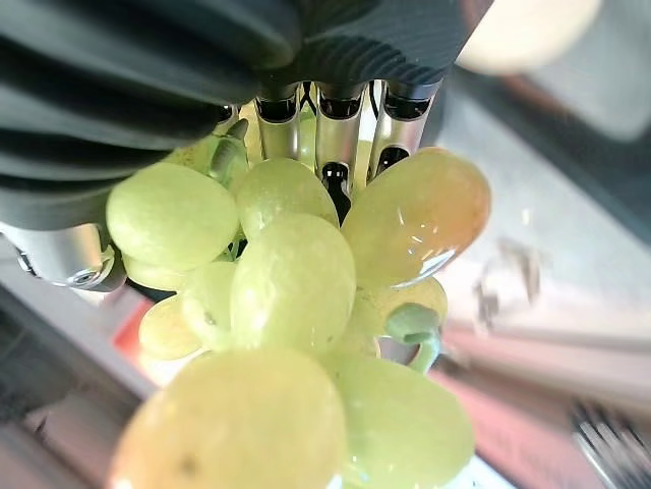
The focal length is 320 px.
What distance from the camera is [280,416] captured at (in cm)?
5.9

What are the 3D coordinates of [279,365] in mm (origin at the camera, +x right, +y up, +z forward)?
(-6, -21, 64)

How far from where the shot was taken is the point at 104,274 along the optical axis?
93mm

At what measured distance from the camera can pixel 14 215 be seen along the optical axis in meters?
0.07

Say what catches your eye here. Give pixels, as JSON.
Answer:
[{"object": "grapes", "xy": [296, 295]}]

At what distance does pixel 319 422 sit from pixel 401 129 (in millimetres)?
94

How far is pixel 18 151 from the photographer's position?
0.159ft

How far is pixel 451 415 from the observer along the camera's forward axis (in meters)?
0.08

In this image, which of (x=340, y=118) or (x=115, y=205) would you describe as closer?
(x=115, y=205)

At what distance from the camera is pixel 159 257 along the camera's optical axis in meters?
0.08

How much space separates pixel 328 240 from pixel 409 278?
0.091 feet

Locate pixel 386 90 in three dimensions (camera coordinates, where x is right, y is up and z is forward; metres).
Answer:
(0.023, 0.051, 0.097)

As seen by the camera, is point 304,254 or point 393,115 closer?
point 304,254

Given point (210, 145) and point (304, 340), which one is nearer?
point (304, 340)

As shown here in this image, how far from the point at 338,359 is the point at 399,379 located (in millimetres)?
16

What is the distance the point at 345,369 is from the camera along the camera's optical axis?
0.242ft

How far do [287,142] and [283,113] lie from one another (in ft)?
0.04

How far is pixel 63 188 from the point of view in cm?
6.1
